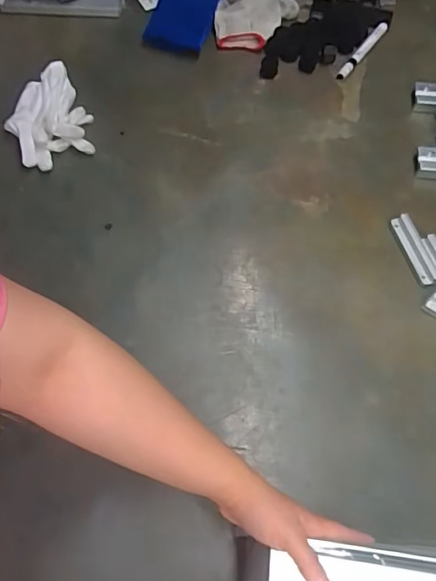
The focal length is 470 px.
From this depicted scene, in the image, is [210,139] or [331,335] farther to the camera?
[210,139]

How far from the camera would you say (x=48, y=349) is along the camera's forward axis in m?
0.343

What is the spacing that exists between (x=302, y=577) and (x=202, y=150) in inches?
21.87

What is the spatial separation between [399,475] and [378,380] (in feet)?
0.344

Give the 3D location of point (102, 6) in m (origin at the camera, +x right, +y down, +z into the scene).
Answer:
(-0.193, -0.473, 0.780)

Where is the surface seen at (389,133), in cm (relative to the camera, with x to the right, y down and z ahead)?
(25.9, -23.9, 74.6)

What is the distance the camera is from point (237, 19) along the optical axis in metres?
0.806

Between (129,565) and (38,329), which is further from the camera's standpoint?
(129,565)

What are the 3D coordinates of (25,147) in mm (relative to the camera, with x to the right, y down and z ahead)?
(-266, -197, 636)

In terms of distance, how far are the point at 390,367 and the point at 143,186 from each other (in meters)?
0.403

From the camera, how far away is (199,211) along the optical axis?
2.168 feet

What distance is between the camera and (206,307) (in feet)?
1.952

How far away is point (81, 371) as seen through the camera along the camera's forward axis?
0.352 m

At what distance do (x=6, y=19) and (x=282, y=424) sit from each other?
76.8 cm

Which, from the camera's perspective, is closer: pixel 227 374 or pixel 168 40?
pixel 227 374

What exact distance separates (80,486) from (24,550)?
0.080m

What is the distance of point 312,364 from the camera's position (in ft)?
1.871

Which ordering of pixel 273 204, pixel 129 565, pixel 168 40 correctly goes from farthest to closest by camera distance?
pixel 168 40, pixel 273 204, pixel 129 565

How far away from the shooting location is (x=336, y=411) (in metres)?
0.549

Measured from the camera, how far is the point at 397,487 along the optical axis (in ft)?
1.703

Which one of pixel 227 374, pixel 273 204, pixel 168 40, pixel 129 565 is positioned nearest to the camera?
pixel 129 565

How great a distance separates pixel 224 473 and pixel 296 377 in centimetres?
19.4

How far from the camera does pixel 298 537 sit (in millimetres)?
391
